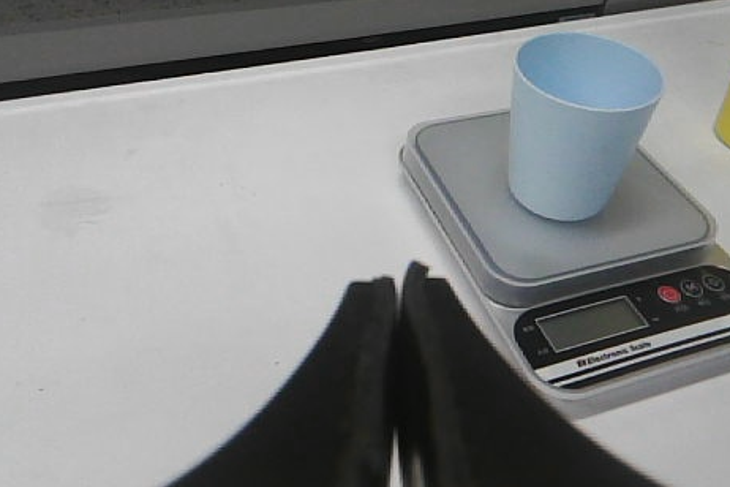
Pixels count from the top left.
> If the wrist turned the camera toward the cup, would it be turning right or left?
Right.
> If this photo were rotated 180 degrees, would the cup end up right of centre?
No.
